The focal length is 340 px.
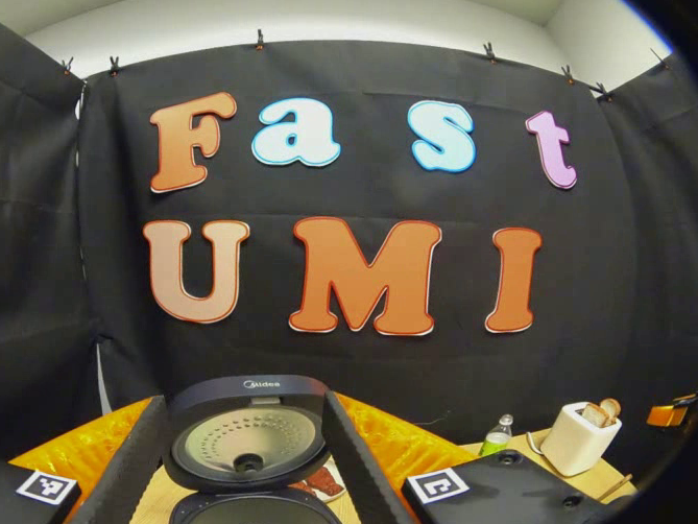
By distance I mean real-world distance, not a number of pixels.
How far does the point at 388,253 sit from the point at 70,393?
1016mm

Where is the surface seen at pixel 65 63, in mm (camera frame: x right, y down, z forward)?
(-984, -910, 701)

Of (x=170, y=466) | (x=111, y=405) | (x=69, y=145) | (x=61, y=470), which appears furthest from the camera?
(x=111, y=405)

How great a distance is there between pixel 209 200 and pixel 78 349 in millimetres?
652

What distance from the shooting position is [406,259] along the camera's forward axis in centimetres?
84.0

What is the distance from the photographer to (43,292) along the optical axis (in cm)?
60.6

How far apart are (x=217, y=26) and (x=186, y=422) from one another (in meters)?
1.303

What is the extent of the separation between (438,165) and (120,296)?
1.033 metres

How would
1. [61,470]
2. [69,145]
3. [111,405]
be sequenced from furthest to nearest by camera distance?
[111,405] > [69,145] > [61,470]

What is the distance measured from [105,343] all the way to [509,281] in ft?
4.067

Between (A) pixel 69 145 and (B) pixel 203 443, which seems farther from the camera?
(A) pixel 69 145

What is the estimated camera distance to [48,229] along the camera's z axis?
0.644 metres

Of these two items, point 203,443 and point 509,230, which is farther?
point 509,230

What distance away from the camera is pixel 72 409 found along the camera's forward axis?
64.8 centimetres

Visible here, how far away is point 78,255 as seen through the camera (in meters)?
0.776

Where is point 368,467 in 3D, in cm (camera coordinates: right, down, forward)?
(1.3, 7.7, 9.4)

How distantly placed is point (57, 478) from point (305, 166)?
873mm

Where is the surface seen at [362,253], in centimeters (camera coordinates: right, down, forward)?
(3.5, -2.5, 83.6)

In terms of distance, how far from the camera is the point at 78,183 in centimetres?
77.9

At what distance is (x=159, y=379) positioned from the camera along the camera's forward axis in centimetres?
89.3

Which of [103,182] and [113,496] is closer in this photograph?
[113,496]

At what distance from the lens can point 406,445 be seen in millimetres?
108

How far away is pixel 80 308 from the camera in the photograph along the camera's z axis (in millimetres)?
757
